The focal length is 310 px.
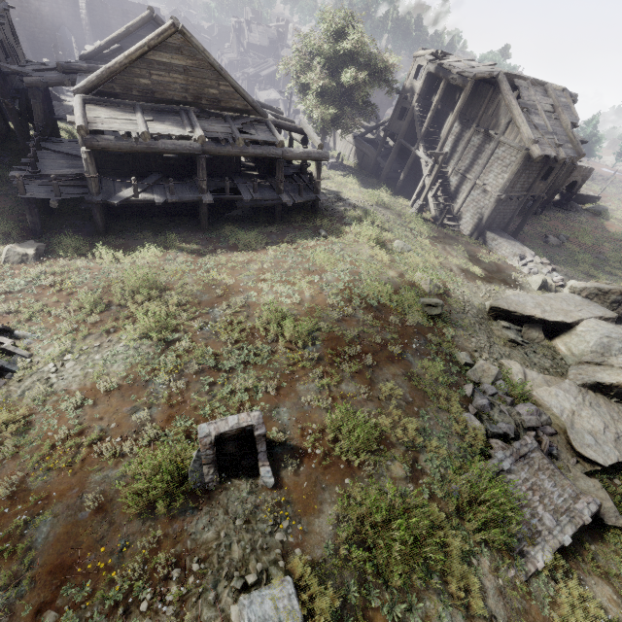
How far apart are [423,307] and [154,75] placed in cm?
1574

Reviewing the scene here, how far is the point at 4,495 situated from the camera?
19.8 feet

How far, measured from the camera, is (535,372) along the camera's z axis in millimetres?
12156

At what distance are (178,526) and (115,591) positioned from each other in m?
1.15

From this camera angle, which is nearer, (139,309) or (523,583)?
(523,583)

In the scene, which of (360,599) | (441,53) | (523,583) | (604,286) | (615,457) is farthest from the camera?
(441,53)

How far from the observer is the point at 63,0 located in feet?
118

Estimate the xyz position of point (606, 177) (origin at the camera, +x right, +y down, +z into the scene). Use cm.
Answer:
(5870, -2651, 6169)

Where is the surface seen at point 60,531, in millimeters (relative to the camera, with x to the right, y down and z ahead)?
(-4486, 3946, 5574)

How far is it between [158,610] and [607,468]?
12001 millimetres

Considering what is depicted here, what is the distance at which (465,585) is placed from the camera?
5.77m

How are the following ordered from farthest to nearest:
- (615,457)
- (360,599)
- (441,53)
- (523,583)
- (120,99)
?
(441,53), (120,99), (615,457), (523,583), (360,599)

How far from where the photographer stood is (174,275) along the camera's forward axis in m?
12.9

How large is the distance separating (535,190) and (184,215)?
80.4 ft

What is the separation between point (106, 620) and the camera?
4688 mm

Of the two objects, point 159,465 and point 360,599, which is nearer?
point 360,599

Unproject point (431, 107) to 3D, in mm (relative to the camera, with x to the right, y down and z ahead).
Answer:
(9648, -16367, 25000)

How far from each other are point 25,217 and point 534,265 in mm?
29008

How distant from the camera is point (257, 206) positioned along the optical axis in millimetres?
16828

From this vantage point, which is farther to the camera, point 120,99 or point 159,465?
point 120,99

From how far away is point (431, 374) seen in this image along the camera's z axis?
1018 centimetres

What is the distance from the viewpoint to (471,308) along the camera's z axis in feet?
49.7

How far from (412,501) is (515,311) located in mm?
11208
